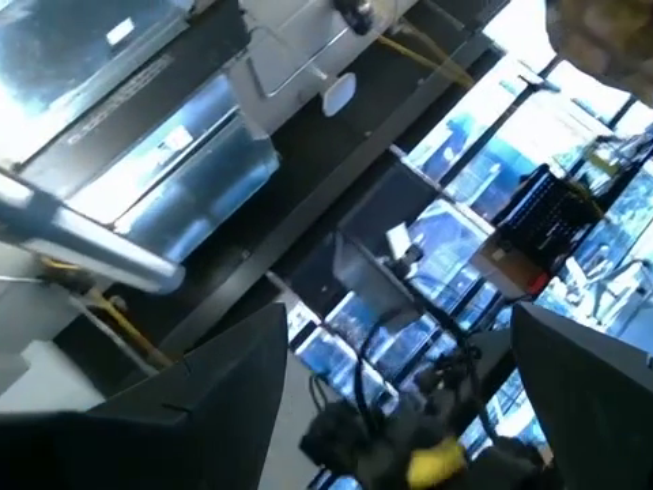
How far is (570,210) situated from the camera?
7.511 ft

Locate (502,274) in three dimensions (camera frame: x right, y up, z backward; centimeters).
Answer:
(96.2, -16.0, -233.0)

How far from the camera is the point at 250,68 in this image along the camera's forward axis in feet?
10.096

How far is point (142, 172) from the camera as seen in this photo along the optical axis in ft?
8.083

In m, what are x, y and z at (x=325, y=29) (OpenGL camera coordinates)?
(0.001, 1.634, -3.363)

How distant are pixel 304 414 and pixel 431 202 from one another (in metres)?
1.924

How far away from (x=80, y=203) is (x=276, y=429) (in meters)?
1.985

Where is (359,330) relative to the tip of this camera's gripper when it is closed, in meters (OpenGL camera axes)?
(0.244, -0.641, -3.309)

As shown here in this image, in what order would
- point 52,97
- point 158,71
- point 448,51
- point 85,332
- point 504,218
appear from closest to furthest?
point 52,97 < point 158,71 < point 504,218 < point 85,332 < point 448,51

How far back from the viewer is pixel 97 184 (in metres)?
2.283

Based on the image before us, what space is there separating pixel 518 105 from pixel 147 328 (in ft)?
11.417

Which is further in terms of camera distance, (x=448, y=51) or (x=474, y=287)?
(x=448, y=51)

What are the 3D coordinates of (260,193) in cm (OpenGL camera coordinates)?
(-52.7, 41.4, -367.3)

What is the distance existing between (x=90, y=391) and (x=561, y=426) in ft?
12.392

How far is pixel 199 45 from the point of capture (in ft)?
7.185

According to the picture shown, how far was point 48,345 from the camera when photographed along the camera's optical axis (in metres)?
3.387

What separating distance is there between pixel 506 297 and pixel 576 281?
1.103 metres

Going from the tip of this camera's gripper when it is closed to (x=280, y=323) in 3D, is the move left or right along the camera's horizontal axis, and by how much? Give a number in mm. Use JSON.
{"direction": "left", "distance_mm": 30}

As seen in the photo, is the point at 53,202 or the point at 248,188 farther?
the point at 248,188

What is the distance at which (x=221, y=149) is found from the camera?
282.4cm

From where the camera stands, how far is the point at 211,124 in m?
2.638

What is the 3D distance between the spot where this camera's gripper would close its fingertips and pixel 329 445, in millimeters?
429

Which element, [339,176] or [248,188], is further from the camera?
[339,176]

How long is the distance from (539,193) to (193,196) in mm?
2108

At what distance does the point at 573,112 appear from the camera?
11.212 ft

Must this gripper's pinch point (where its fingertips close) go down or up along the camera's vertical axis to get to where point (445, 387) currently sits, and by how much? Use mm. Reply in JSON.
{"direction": "down", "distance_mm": 367}

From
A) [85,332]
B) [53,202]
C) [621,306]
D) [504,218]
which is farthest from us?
[85,332]
